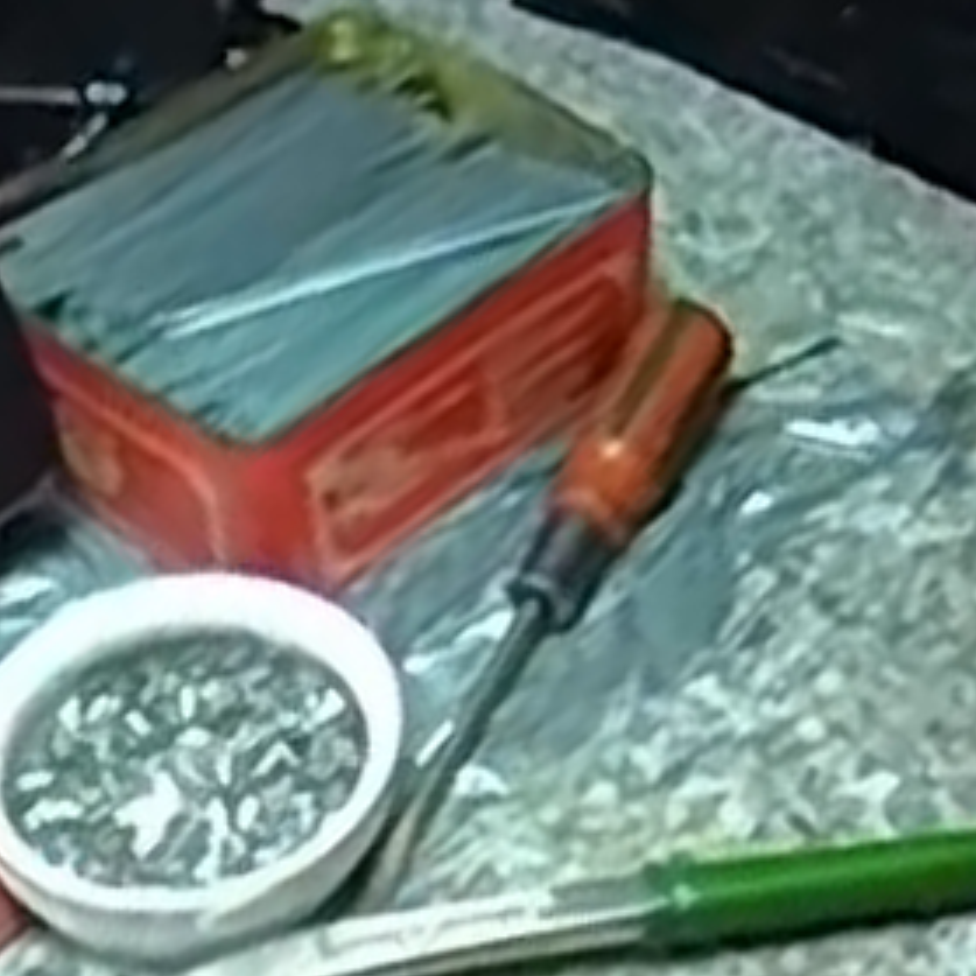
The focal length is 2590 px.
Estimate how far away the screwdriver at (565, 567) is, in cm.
49.6
